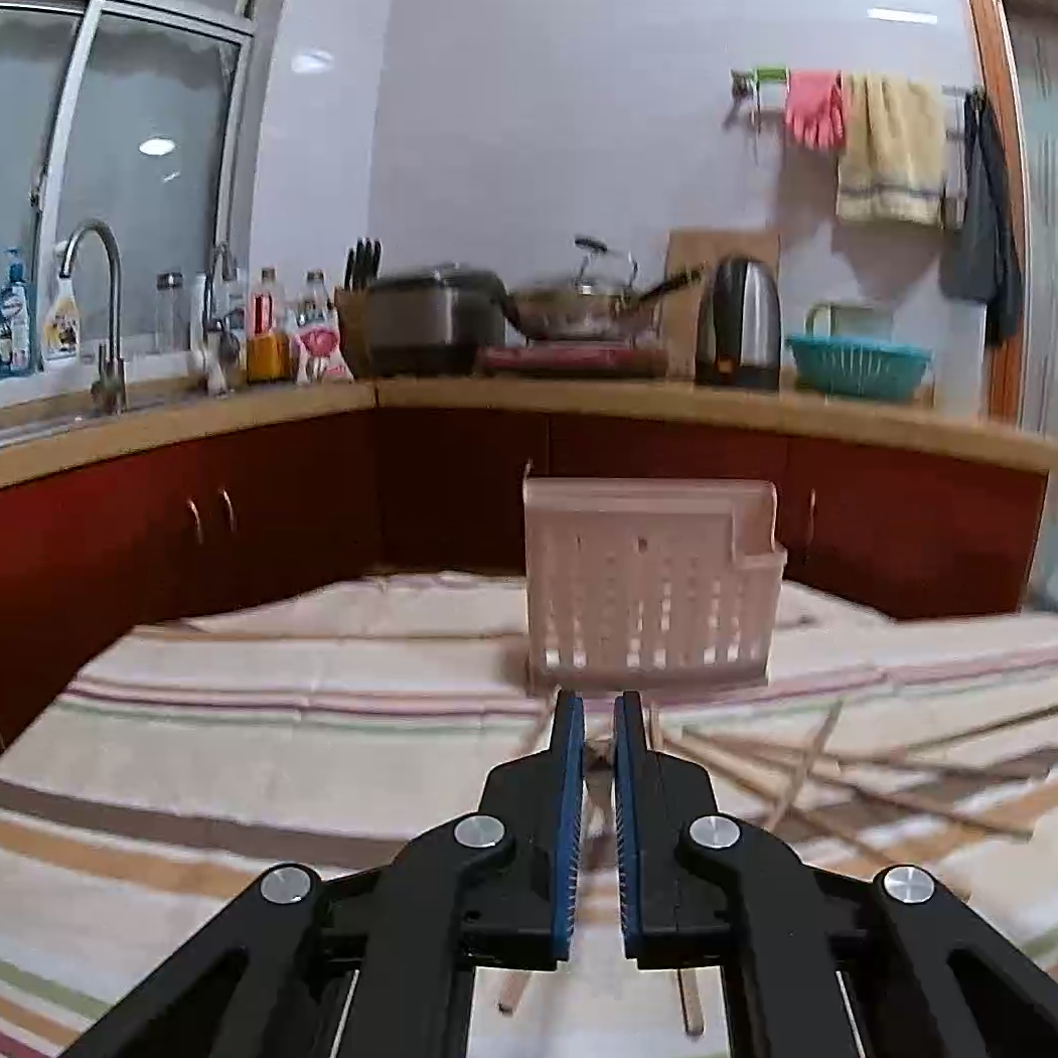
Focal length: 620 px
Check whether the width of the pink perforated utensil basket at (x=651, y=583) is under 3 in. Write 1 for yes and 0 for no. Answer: 0
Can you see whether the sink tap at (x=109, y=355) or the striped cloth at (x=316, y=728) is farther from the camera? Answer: The sink tap
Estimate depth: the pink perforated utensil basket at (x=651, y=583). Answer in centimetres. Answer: 41.6 cm
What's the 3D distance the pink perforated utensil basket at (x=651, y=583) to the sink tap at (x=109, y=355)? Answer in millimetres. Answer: 1184 mm
